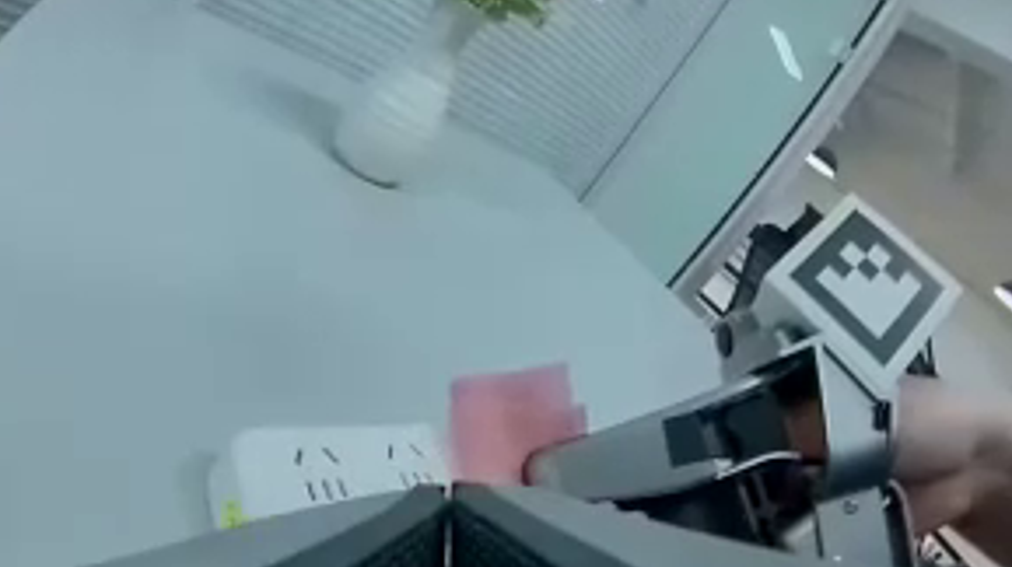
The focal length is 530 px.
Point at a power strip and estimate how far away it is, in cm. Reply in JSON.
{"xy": [334, 467], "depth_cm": 18.4}
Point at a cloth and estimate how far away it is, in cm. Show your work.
Location: (513, 411)
Opposite edges: (445, 435), (584, 419)
Apparent span = sqrt((584 - 445)**2 + (435 - 419)**2) = 140 px
Actual span ~ 6.1 cm
Depth = focal length * actual span / apparent span = 530 * 6.1 / 140 = 23.1 cm
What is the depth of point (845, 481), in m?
0.151
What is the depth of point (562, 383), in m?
0.226
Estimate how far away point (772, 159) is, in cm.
221.9
